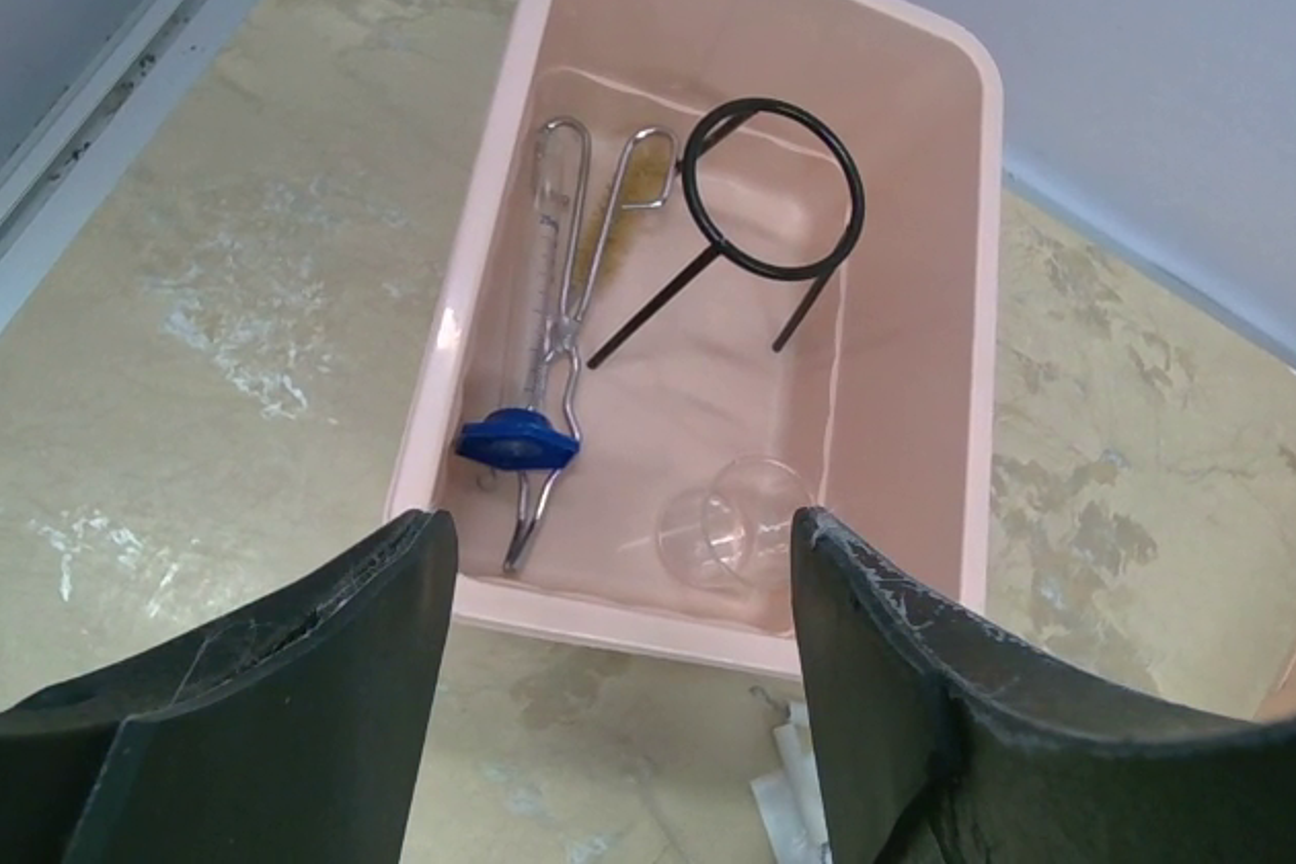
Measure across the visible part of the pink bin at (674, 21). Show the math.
Actual size ≈ 21.1 cm
Edge pixels: (458, 233), (991, 369)
Apparent size = √((991 - 458)² + (369 - 233)²) = 550 px
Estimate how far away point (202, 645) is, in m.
0.086
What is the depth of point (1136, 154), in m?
0.544
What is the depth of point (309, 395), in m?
0.403
